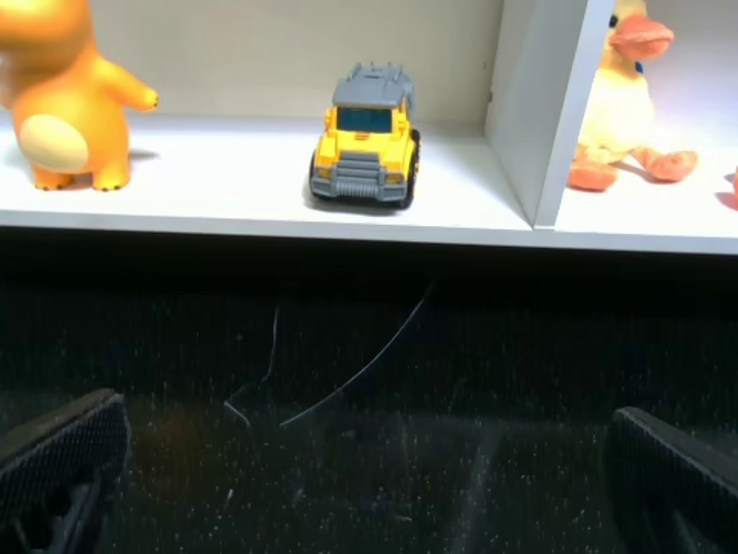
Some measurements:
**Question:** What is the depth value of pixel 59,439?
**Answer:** I'd say 3.1 inches.

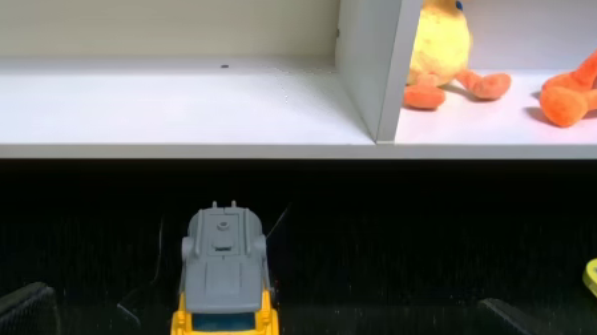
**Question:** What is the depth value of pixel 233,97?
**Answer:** I'd say 14.1 inches.

